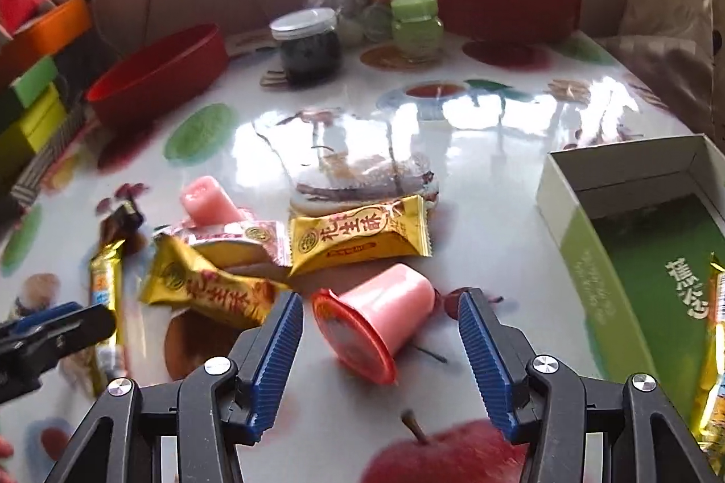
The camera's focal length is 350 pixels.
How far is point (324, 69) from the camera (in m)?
0.347
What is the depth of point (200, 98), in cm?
36.4
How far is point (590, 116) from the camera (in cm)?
24.8
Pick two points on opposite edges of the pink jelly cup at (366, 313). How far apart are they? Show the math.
Actual size: about 4.8 cm
Opposite edges: (341, 361), (392, 266)
Size in pixels = sqrt((392 - 341)^2 + (361 - 266)^2) = 108 px
